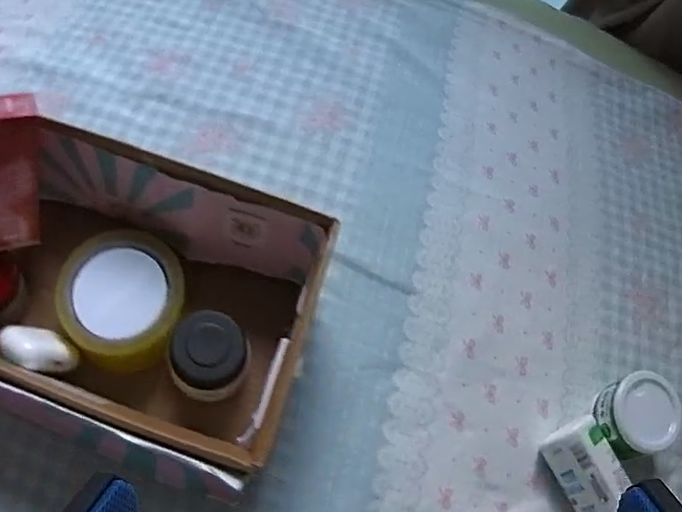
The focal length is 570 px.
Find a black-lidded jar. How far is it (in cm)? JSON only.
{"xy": [206, 347], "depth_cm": 35.5}
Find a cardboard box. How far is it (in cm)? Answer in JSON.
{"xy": [253, 251], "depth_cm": 40.4}
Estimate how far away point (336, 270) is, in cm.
45.4
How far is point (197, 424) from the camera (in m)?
0.38
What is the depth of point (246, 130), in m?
0.48
